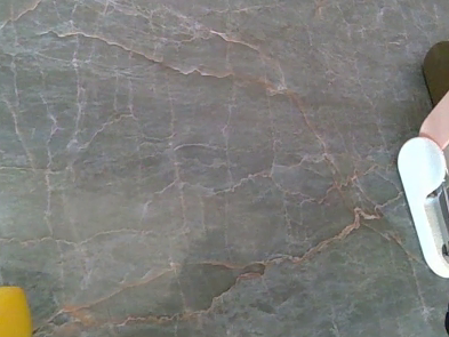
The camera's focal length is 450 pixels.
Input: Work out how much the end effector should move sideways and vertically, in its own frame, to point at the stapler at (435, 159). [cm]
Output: right by 8.9 centimetres; down by 2.2 centimetres
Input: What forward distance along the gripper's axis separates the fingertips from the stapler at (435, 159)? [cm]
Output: approximately 11.0 centimetres
